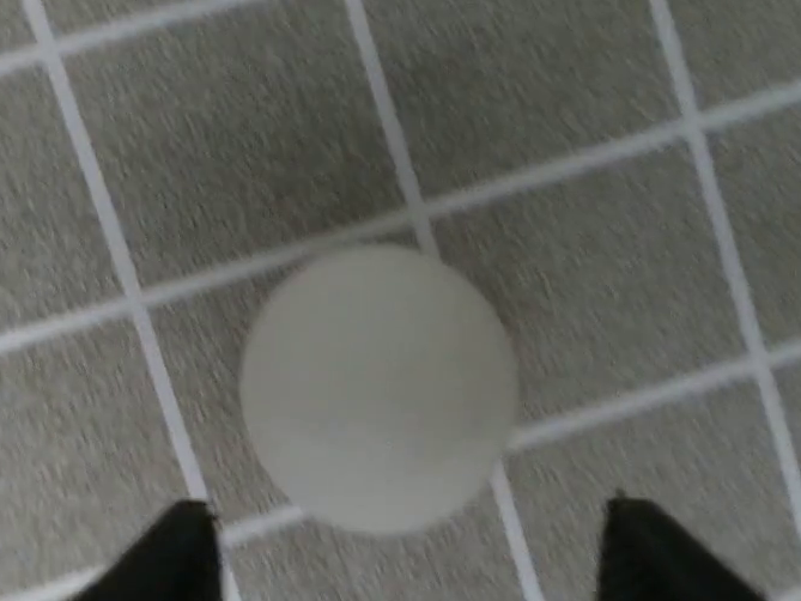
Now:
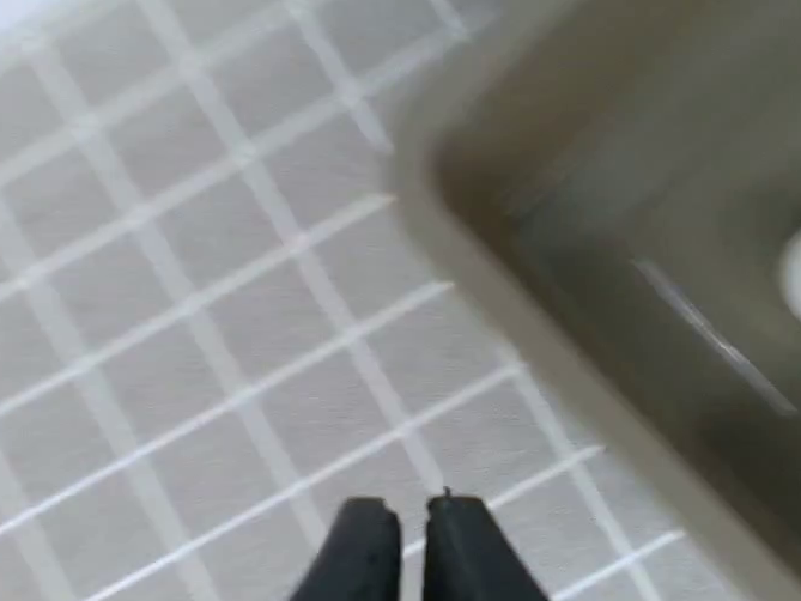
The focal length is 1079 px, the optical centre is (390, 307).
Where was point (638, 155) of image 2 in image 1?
out of view
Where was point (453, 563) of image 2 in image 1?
on the gripper
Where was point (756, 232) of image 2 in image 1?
out of view
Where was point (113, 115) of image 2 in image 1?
out of view
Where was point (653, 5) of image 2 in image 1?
out of view
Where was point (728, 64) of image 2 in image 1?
out of view
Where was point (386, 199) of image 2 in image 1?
out of view
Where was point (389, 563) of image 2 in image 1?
on the gripper
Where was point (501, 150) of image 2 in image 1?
out of view
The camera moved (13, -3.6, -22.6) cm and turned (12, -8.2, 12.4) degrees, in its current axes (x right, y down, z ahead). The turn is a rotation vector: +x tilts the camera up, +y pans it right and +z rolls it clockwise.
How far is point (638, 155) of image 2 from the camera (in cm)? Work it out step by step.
Match in image 1: out of view, so can't triangulate
Depth by eye ~ 39.5 cm
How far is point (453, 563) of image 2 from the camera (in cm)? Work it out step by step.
Match in image 1: it moves with the camera, so can't triangulate
Depth by eye ~ 9.8 cm
